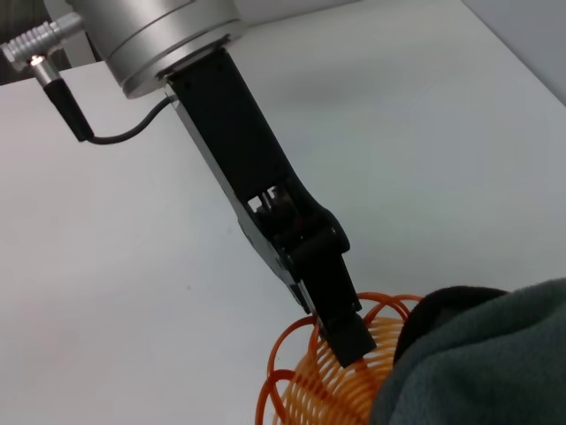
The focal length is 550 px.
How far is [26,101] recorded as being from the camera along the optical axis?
0.46 meters

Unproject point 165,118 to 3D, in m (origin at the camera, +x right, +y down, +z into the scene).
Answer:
(-0.080, -0.070, 0.432)

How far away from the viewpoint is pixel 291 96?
1.467 ft

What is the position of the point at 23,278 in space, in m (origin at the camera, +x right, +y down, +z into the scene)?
(-0.156, 0.045, 0.353)

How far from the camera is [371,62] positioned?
0.47m

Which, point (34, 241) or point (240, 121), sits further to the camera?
point (34, 241)

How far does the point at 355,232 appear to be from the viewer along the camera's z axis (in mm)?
356

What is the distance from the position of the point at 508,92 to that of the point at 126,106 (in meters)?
0.30

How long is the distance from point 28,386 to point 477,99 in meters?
0.37

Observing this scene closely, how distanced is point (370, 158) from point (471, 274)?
110 millimetres

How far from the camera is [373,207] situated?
14.35 inches

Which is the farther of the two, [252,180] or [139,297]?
[139,297]

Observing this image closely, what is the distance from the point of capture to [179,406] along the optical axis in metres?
0.31

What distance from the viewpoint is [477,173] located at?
0.38 m

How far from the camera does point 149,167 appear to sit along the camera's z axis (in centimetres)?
39.7

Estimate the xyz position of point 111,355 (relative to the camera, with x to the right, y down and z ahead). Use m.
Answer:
(-0.091, 0.086, 0.320)

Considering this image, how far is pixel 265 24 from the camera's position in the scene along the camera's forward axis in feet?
1.68

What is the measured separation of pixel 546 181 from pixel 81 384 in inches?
12.51

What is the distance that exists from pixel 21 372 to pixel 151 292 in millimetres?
86

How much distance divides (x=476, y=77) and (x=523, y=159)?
9.4cm
